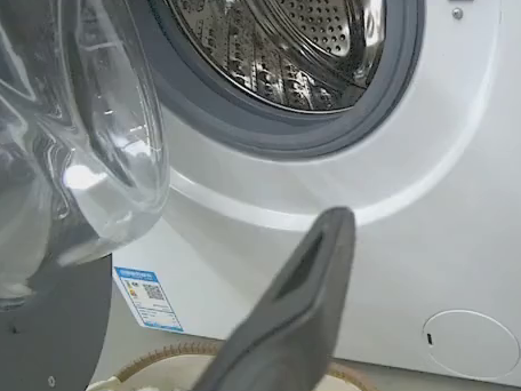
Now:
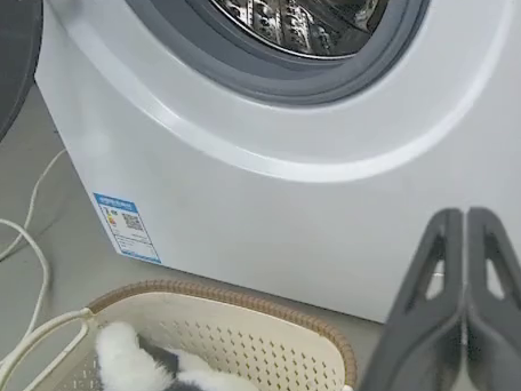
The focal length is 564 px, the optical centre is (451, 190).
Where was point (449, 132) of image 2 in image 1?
[453, 166]
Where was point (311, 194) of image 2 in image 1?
hidden
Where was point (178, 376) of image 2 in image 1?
out of view
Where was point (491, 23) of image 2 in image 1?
[482, 58]
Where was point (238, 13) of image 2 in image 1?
[242, 81]
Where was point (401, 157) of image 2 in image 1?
[409, 196]
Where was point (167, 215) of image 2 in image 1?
[187, 281]
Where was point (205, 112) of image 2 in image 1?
[217, 175]
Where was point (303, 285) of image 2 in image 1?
hidden
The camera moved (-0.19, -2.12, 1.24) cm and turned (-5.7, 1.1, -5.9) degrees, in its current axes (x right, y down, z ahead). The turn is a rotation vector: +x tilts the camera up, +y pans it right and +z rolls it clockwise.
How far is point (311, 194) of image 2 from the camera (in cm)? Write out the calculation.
In image 1: hidden, so can't triangulate
Estimated depth ~ 59.4 cm
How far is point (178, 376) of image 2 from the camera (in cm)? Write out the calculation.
In image 1: out of view, so can't triangulate
Estimated depth ~ 53.4 cm
